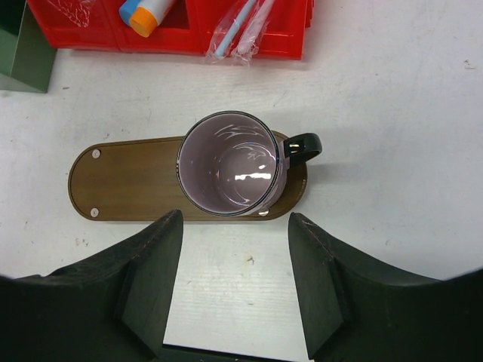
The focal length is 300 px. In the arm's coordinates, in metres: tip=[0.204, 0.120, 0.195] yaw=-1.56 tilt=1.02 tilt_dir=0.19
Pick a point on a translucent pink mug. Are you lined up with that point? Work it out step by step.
Translucent pink mug: at (232, 162)
Spot straight below the gripper: (281, 217)
Gap right in the image ≈ -0.054 m
Gap up in the image ≈ 0.062 m
Image right, in the arm's axes = (cos(yaw), sin(yaw)) = (cos(-1.56), sin(-1.56)) = (0.011, -1.000)
Image up, in the arm's axes = (-sin(yaw), cos(yaw)) = (1.000, 0.011)
Move = gap right * image right + gap up * image up = -0.054 * (0.011, -1.000) + 0.062 * (1.000, 0.011) = (0.061, 0.055) m
Goal = tip + move = (0.204, 0.120) + (0.061, 0.055) = (0.265, 0.175) m
Length of the move = sqrt(0.061^2 + 0.055^2) = 0.082 m
Lined up (within 0.02 m)? 0.082 >= 0.02, so no
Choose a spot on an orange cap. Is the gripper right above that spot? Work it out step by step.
Orange cap: at (143, 22)
Spot straight below the gripper: (281, 217)
Gap right in the image ≈ -0.148 m
Gap up in the image ≈ 0.222 m
Image right, in the arm's axes = (cos(yaw), sin(yaw)) = (cos(-1.56), sin(-1.56)) = (0.011, -1.000)
Image up, in the arm's axes = (-sin(yaw), cos(yaw)) = (1.000, 0.011)
Move = gap right * image right + gap up * image up = -0.148 * (0.011, -1.000) + 0.222 * (1.000, 0.011) = (0.220, 0.150) m
Goal = tip + move = (0.204, 0.120) + (0.220, 0.150) = (0.424, 0.270) m
Length of the move = sqrt(0.220^2 + 0.150^2) = 0.266 m
Lined up (within 0.02 m)? 0.266 >= 0.02, so no
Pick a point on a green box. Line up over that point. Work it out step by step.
Green box: at (27, 56)
Spot straight below the gripper: (281, 217)
Gap right in the image ≈ -0.350 m
Gap up in the image ≈ 0.224 m
Image right, in the arm's axes = (cos(yaw), sin(yaw)) = (cos(-1.56), sin(-1.56)) = (0.011, -1.000)
Image up, in the arm's axes = (-sin(yaw), cos(yaw)) = (1.000, 0.011)
Move = gap right * image right + gap up * image up = -0.350 * (0.011, -1.000) + 0.224 * (1.000, 0.011) = (0.220, 0.352) m
Goal = tip + move = (0.204, 0.120) + (0.220, 0.352) = (0.424, 0.472) m
Length of the move = sqrt(0.220^2 + 0.352^2) = 0.415 m
Lined up to begin with (within 0.02 m)? 0.415 >= 0.02, so no
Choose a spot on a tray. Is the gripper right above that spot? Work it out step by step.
Tray: at (121, 181)
Spot straight below the gripper: (281, 217)
Gap right in the image ≈ -0.198 m
Gap up in the image ≈ 0.045 m
Image right, in the arm's axes = (cos(yaw), sin(yaw)) = (cos(-1.56), sin(-1.56)) = (0.011, -1.000)
Image up, in the arm's axes = (-sin(yaw), cos(yaw)) = (1.000, 0.011)
Move = gap right * image right + gap up * image up = -0.198 * (0.011, -1.000) + 0.045 * (1.000, 0.011) = (0.043, 0.198) m
Goal = tip + move = (0.204, 0.120) + (0.043, 0.198) = (0.247, 0.318) m
Length of the move = sqrt(0.043^2 + 0.198^2) = 0.203 m
Lined up (within 0.02 m)? 0.203 >= 0.02, so no
